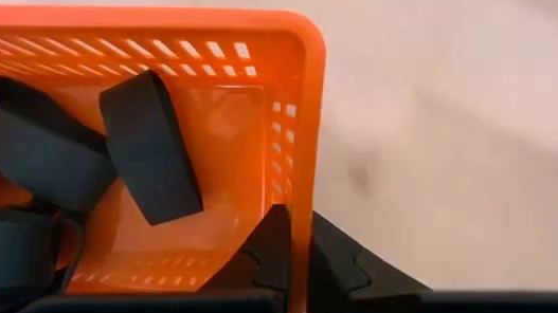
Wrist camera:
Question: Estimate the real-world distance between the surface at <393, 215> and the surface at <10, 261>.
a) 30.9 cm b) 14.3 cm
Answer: b

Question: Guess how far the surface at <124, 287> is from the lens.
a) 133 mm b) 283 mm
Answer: a

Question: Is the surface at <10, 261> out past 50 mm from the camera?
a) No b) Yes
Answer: b

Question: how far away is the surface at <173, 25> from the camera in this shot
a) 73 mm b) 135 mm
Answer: a

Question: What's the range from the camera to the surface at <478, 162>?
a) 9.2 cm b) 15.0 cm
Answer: b

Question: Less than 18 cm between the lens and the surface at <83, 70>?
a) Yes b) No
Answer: a

